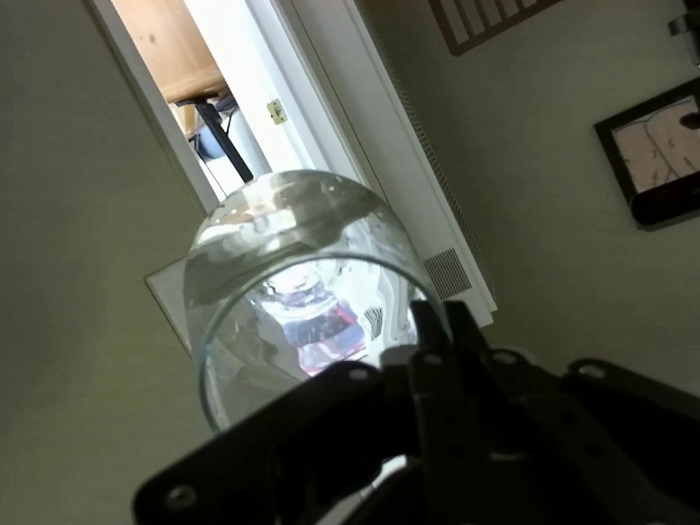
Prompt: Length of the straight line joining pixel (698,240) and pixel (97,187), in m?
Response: 1.805 m.

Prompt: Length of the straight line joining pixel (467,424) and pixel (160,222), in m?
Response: 0.378 m.

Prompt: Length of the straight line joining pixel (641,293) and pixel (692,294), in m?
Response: 0.146 m.

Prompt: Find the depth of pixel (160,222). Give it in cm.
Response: 42.6 cm.

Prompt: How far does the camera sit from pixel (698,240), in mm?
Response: 1676 mm.

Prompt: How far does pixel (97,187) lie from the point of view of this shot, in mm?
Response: 388 mm.

